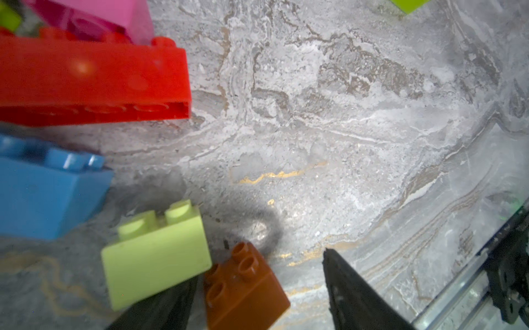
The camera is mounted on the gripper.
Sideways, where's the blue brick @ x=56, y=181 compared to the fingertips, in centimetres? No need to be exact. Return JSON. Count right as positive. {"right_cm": -6}
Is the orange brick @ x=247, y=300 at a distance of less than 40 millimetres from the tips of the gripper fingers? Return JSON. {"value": true}
